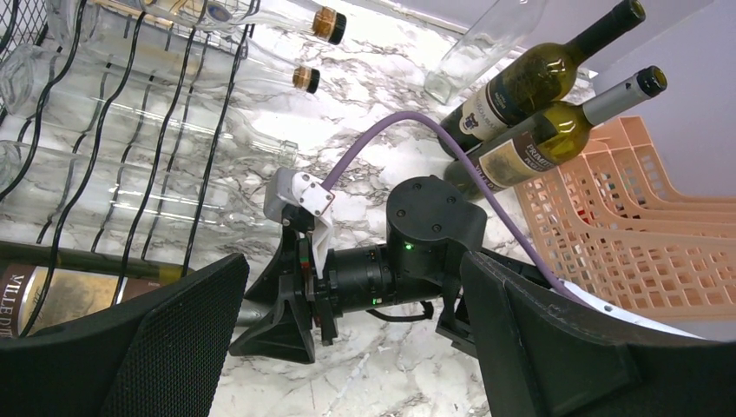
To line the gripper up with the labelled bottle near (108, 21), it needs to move 0.278 m to the left.
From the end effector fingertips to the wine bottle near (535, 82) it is 0.403 m.
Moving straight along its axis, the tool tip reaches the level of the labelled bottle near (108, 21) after 0.344 m.
